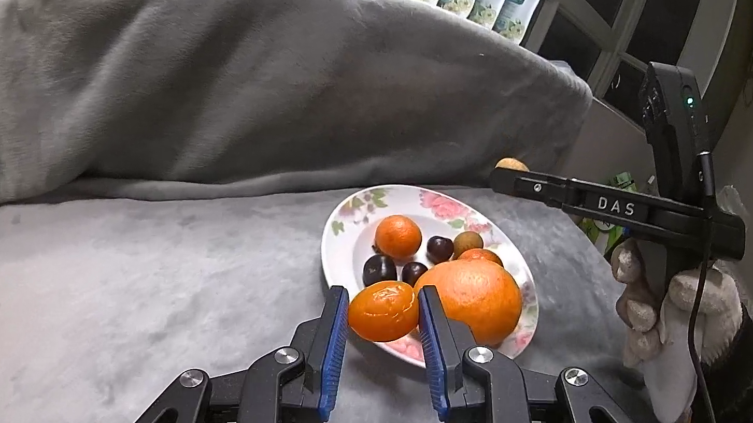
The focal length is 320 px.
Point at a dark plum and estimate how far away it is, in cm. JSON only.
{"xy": [379, 267], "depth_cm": 22.1}
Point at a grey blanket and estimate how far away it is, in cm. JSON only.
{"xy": [149, 68], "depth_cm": 15.9}
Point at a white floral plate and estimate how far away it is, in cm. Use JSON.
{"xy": [347, 236], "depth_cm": 23.6}
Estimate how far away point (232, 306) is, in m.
0.183
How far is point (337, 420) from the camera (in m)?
0.150
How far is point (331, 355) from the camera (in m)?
0.081
